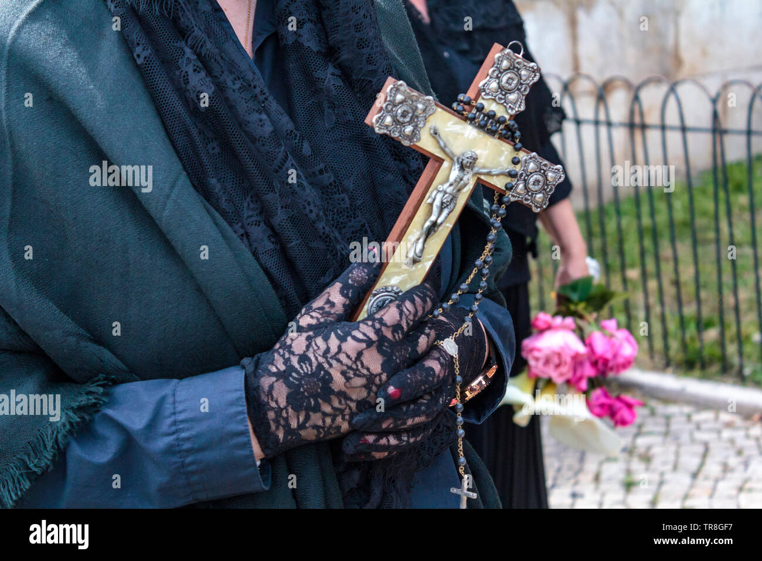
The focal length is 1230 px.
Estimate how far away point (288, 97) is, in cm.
95.8
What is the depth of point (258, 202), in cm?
91.1
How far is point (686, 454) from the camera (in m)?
2.233
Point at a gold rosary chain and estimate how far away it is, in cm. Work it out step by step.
Position in the image: (461, 330)
Edges: (461, 477), (495, 193)
Size in pixels = √((495 − 461)² + (477 − 193)²) = 286 px
True size ≈ 22.5 cm
Depth = focal length × true size ÷ size in pixels = 1230 × 22.5 ÷ 286 = 96.8 cm
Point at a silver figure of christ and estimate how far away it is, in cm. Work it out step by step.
Position in the image: (447, 194)
Edges: (409, 266), (469, 151)
Size in pixels = √((469 − 409)² + (266 − 151)²) = 130 px
True size ≈ 9.7 cm
Depth = focal length × true size ÷ size in pixels = 1230 × 9.7 ÷ 130 = 91.8 cm
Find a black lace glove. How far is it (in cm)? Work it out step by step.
Position in the image: (334, 362)
Edges: (254, 429), (428, 284)
Size in pixels = √((428 − 254)² + (429 − 284)²) = 226 px
True size ≈ 16.0 cm
Depth = focal length × true size ÷ size in pixels = 1230 × 16.0 ÷ 226 = 87.1 cm
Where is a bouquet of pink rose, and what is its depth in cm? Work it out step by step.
Position in the image: (584, 350)
Edges: (559, 289), (620, 426)
Size in pixels = √((620 − 559)² + (426 − 289)²) = 150 px
True size ≈ 21.4 cm
Depth = focal length × true size ÷ size in pixels = 1230 × 21.4 ÷ 150 = 175.5 cm
